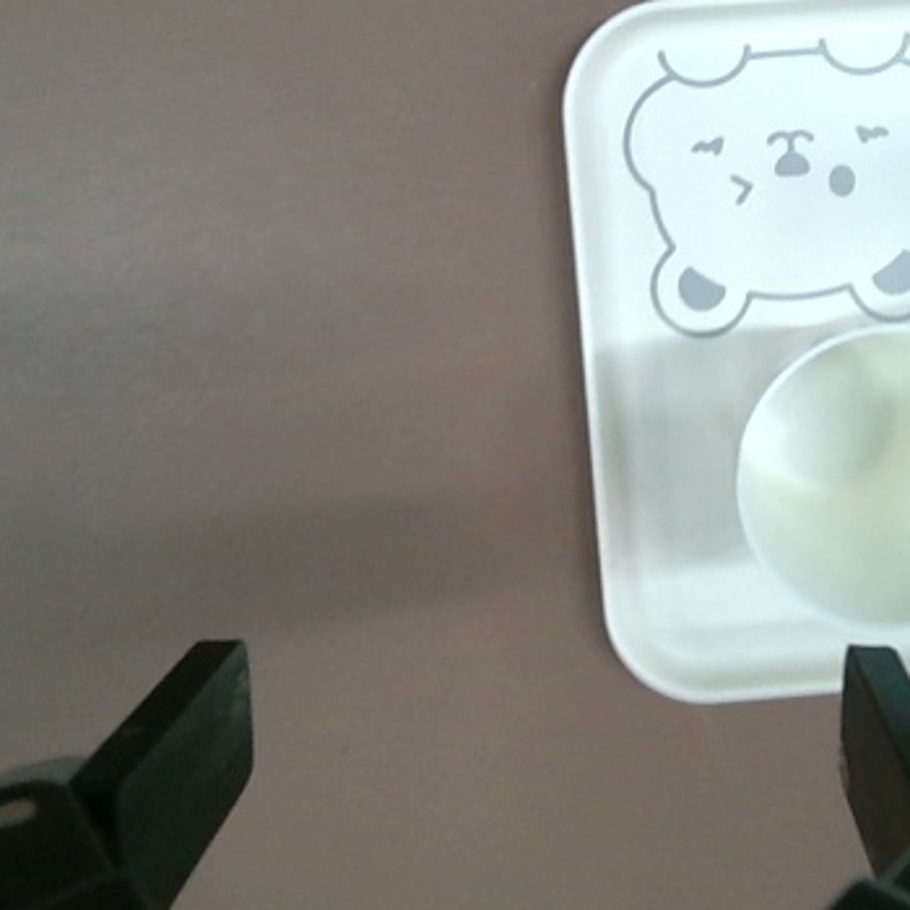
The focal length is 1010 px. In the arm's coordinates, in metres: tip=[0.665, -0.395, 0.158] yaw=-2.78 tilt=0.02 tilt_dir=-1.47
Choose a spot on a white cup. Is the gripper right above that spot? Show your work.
White cup: pixel (893, 477)
Going straight down, the gripper lands at: (576, 473)
Offset right in the picture ≈ 0.103 m
Offset up in the picture ≈ -0.004 m
Picture right, in the arm's axes = (cos(yaw), sin(yaw)) = (cos(-2.78), sin(-2.78)) = (-0.935, -0.354)
Picture up, in the arm's axes = (-sin(yaw), cos(yaw)) = (0.354, -0.935)
Move = offset right · picture right + offset up · picture up = 0.103 · (-0.935, -0.354) + (-0.004) · (0.354, -0.935) = (-0.098, -0.033) m
Goal = tip + move = (0.665, -0.395) + (-0.098, -0.033) = (0.567, -0.428) m
Distance to move = √((-0.098)² + (-0.033)²) = 0.103 m
Lined up (within 0.02 m)? 0.103 ≥ 0.02, so no
